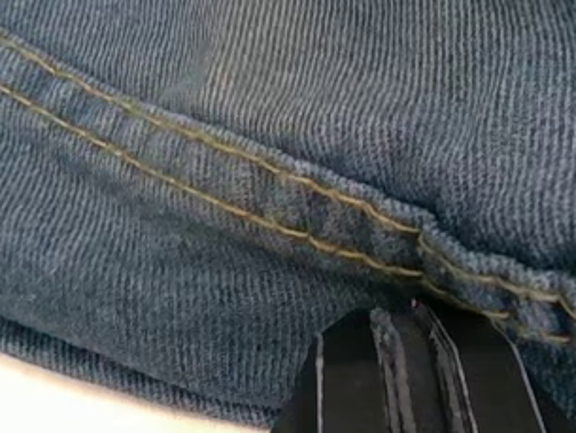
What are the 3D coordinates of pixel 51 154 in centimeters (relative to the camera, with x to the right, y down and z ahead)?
(-3.3, -0.9, 10.9)

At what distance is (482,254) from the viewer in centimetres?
8.0

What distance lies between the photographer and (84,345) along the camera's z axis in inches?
4.29

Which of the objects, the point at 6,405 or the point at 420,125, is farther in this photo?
the point at 6,405

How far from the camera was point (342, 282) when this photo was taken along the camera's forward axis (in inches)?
3.66

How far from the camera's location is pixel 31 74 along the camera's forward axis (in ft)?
0.363

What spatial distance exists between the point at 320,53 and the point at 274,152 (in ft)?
0.052

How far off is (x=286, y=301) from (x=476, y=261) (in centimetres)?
2.8

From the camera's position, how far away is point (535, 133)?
0.080m

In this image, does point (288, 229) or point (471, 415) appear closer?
point (471, 415)

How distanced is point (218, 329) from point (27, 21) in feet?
0.178

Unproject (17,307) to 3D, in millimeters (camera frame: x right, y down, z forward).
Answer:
(-39, 13, 110)

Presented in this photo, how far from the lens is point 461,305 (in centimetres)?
8.1

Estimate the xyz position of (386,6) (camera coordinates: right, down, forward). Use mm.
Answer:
(13, -27, 96)

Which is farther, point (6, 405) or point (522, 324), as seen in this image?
point (6, 405)

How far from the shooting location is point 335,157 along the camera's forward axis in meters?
0.088

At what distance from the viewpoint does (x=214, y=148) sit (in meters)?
0.095

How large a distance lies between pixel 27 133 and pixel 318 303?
0.162 feet

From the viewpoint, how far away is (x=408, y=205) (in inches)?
3.34

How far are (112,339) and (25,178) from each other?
0.086 feet

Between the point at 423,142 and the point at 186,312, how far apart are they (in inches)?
1.60
